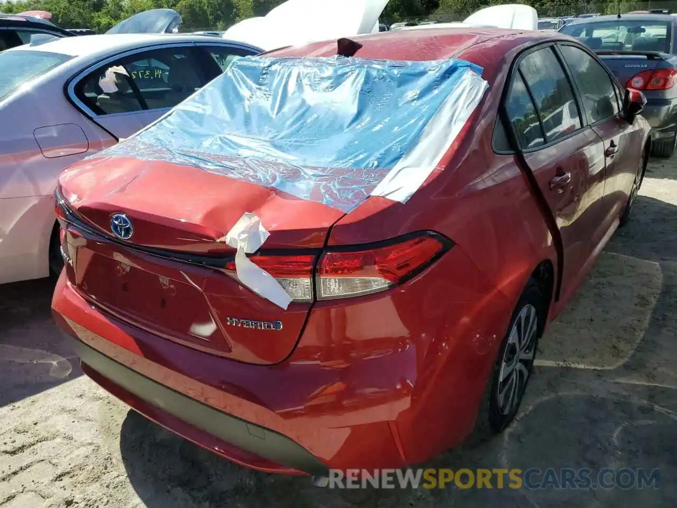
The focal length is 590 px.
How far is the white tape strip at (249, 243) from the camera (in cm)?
166.5
